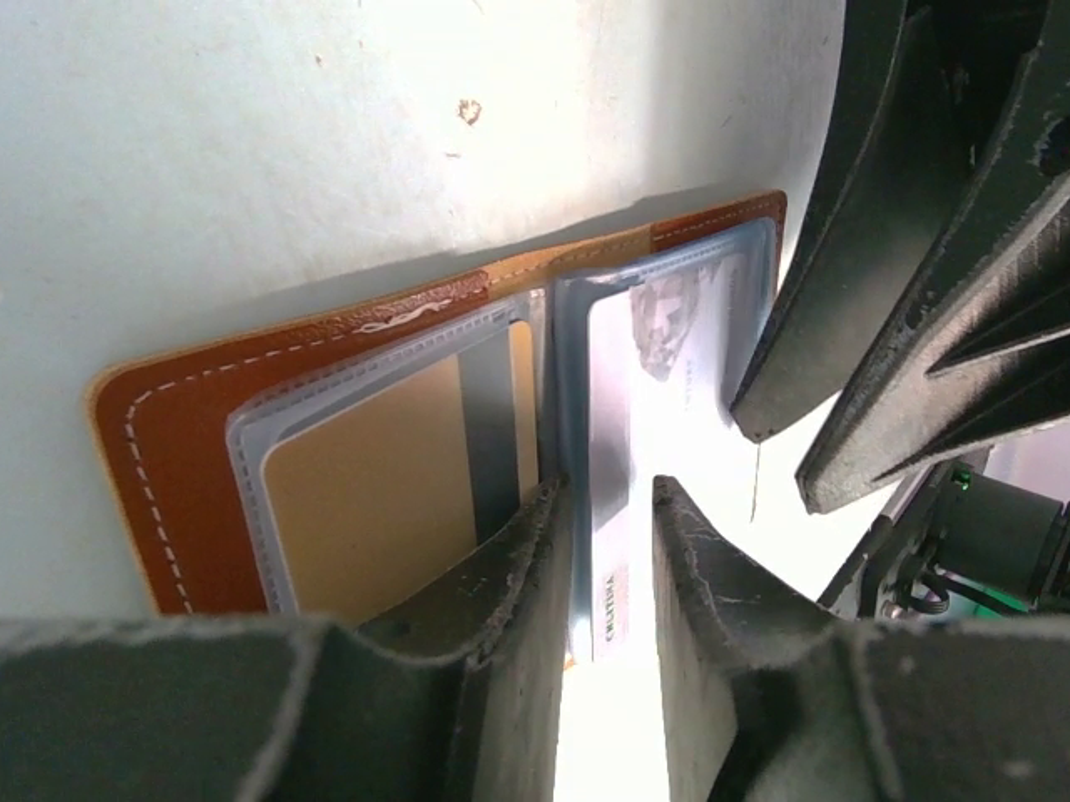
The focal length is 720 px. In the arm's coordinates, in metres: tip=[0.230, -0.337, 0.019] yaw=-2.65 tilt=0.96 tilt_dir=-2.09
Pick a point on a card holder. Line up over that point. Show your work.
Card holder: pixel (173, 400)
Going straight down, the gripper lands at: (599, 484)
Offset right in the picture ≈ -0.072 m
Offset up in the picture ≈ 0.043 m
Picture right, in the arm's axes = (cos(yaw), sin(yaw)) = (cos(-2.65), sin(-2.65)) = (-0.882, -0.472)
Picture up, in the arm's axes = (-sin(yaw), cos(yaw)) = (0.472, -0.882)
Move = offset right × picture right + offset up × picture up = -0.072 × (-0.882, -0.472) + 0.043 × (0.472, -0.882) = (0.084, -0.004) m
New position = tip + move = (0.230, -0.337) + (0.084, -0.004) = (0.314, -0.341) m
Length of the move = √(0.084² + (-0.004)²) = 0.084 m
Lined up before the move (within 0.02 m)? 0.084 ≥ 0.02, so no
